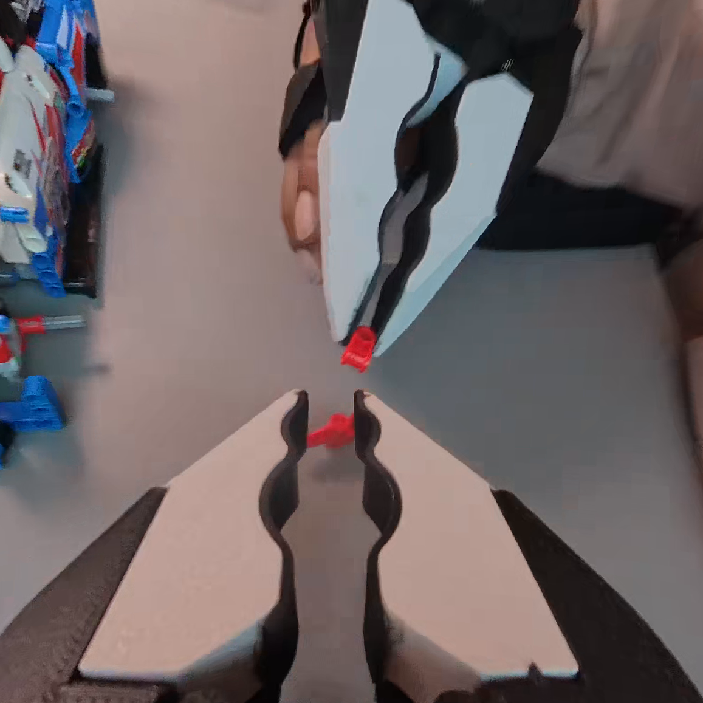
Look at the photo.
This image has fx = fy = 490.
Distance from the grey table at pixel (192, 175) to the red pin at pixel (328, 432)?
17.0cm
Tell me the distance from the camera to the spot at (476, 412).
22.4cm
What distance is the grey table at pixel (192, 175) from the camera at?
28.1cm
